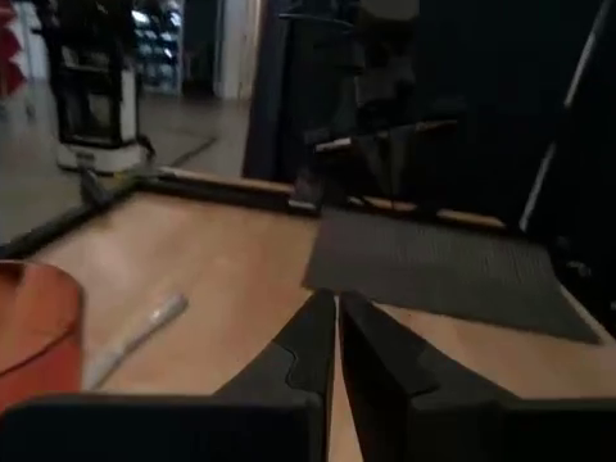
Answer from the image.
Question: Which is closest to the camera between the spot at pixel [440, 366] and the spot at pixel [561, 307]? Return JSON.
Answer: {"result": "spot at pixel [440, 366]"}

Question: How far does the spot at pixel [168, 218] lie from the point of view of this shot (centimetres)? Return JSON.
Answer: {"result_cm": 67}

Question: depth of the spot at pixel [167, 276]
Measure in centimetres. Return JSON.
Answer: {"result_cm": 50}

